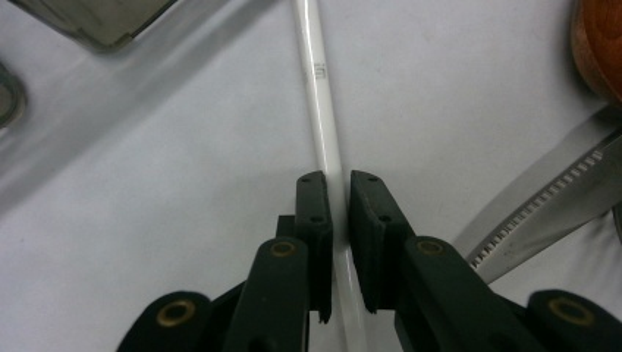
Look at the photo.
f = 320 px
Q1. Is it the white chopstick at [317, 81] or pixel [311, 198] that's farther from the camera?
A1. The white chopstick at [317, 81]

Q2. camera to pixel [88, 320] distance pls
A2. 10.8 centimetres

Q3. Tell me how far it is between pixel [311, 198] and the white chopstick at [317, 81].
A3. 4.8 centimetres

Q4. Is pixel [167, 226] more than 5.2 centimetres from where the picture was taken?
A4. Yep

